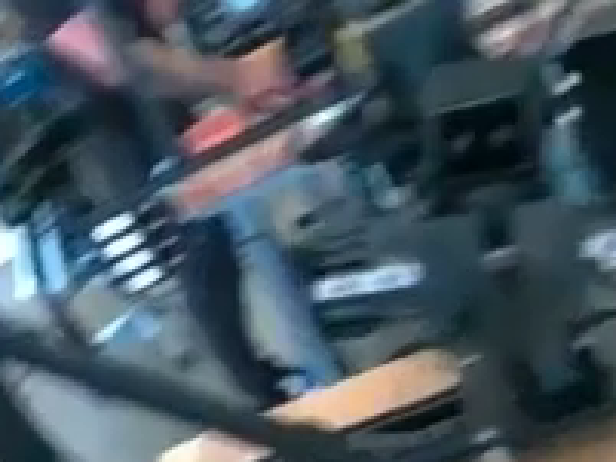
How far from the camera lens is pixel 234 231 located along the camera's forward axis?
2.05 metres

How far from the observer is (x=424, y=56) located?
1.736 ft

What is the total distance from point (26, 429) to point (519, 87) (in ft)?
1.34

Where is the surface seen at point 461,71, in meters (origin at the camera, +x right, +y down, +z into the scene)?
(0.068, -0.072, 0.483)

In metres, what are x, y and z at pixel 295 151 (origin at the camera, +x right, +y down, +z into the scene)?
(-0.031, -0.146, 1.902)

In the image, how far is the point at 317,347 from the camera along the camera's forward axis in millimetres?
2147

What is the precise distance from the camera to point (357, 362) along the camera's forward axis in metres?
2.28

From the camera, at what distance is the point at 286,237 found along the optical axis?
79.92 inches

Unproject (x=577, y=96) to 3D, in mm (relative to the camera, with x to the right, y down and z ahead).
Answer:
(656, -327, 2658)

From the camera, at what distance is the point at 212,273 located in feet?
7.09

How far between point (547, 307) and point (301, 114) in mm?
1515

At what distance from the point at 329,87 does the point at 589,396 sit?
4.500ft

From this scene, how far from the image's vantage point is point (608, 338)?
657 mm

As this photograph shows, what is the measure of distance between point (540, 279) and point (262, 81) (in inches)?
66.56

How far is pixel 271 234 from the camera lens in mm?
2018

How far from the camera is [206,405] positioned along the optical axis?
0.67 metres
